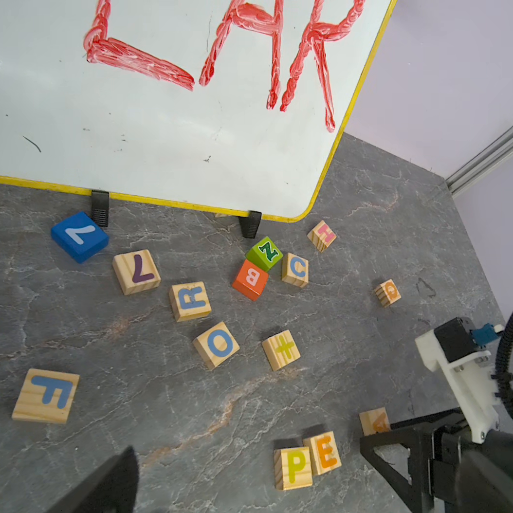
**Question:** Left/right offset of the whiteboard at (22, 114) with respect to the end effector? Round it. Use a full sentence.
**Answer:** Seen from the wrist camera, the whiteboard is offset from the fingertips by 8 in to the left.

**Question:** The block at (47, 392) within 16 in of the fingers' ends? (yes/no)
**Answer:** yes

**Question:** How far forward until the jaws are level with the whiteboard? Round it. Use a full sentence.
**Answer:** For the fingertips to be even with the whiteboard, the arm must advance 8 in.

